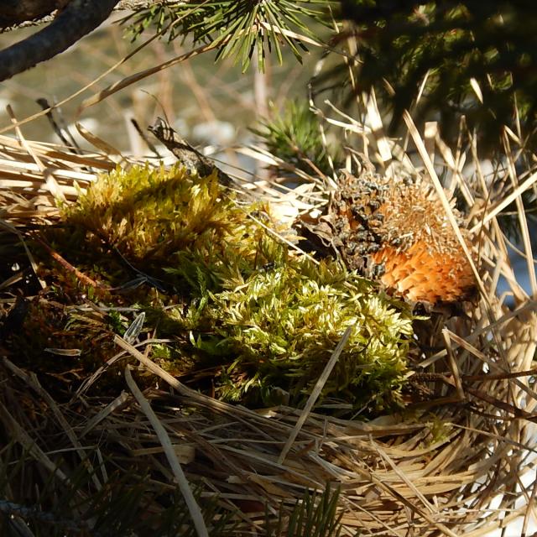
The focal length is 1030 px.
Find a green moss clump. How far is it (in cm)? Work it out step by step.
Pixel: (225, 294)
Edges: (64, 223), (403, 374)
Apparent size = √((403 - 64)² + (374 - 223)²) = 371 px
True size ≈ 13.0 cm
Distance from the camera = focal length · true size / apparent size = 1030 · 13.0 / 371 = 36.1 cm
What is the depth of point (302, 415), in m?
0.33
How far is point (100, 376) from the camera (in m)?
0.34
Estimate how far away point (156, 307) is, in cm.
36.1
